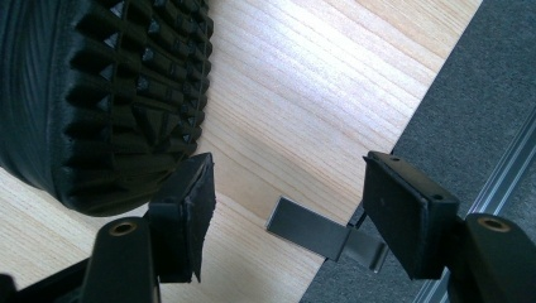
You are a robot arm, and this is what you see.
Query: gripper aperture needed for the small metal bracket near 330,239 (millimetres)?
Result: I'd estimate 20 millimetres.
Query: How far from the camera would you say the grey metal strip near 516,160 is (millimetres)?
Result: Maybe 807 millimetres.
